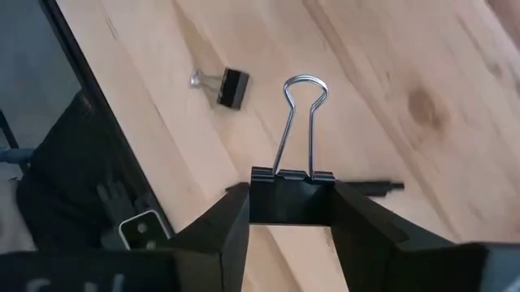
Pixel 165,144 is 0 cm above the table.
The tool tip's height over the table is 11 cm.
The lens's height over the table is 22 cm.
